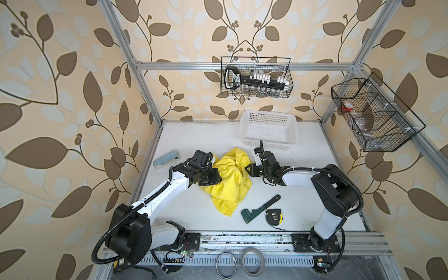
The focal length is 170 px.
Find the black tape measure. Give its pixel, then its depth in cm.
(271, 214), 80.3 cm
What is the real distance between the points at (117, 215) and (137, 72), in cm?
80.8
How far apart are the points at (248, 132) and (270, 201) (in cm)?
47.8
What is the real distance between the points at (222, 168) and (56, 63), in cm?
71.2
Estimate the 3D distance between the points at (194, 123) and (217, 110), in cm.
18.8
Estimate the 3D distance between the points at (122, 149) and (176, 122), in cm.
42.2
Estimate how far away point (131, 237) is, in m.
0.41
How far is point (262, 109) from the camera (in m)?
1.18
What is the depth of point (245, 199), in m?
0.88
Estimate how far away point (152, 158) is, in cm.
106.3
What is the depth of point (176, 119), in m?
1.26
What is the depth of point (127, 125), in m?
0.90
